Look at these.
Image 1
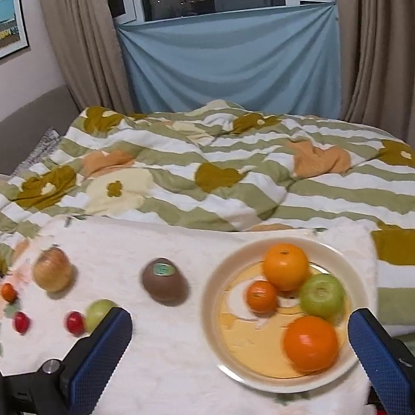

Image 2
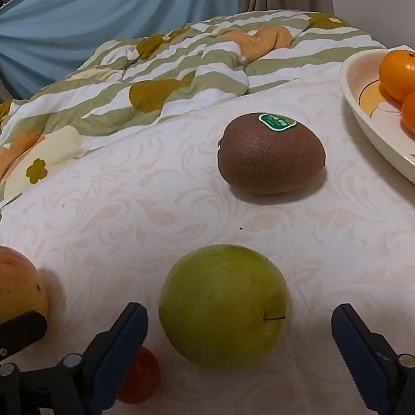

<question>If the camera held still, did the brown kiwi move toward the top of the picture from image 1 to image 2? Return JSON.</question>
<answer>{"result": "yes"}</answer>
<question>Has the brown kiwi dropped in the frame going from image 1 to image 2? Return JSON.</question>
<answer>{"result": "no"}</answer>
